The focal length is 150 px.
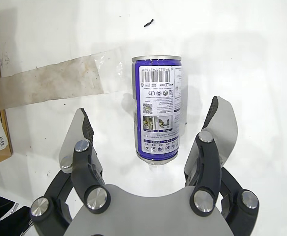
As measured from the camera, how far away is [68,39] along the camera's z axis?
172mm

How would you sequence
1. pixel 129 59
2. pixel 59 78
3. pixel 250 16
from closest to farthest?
pixel 250 16, pixel 129 59, pixel 59 78

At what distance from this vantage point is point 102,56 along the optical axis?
0.539ft

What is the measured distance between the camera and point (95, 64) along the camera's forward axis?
0.170 meters

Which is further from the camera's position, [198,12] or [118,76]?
[118,76]

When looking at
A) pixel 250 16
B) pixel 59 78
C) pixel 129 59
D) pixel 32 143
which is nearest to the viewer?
pixel 250 16

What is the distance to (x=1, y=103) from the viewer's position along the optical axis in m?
0.238

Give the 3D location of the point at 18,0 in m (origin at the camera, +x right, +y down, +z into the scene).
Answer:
(-0.168, -0.155, 0.178)

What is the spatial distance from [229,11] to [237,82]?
6.5 centimetres

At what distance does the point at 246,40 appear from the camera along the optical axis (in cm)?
11.5

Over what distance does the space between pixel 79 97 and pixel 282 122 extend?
0.227m

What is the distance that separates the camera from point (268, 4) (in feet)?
0.331

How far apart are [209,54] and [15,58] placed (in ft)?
0.838

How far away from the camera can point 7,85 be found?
0.224 metres

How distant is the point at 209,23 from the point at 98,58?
0.405 ft

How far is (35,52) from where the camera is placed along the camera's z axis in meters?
0.192

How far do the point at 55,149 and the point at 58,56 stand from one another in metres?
0.134

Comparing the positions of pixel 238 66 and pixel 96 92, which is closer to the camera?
pixel 238 66

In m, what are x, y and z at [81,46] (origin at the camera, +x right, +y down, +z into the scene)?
(-0.075, -0.083, 0.170)

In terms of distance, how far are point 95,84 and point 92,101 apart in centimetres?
2.2

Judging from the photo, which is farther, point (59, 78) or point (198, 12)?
point (59, 78)

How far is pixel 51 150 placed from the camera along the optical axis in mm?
234

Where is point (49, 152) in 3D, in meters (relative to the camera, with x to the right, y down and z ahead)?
(-0.142, 0.052, 0.237)
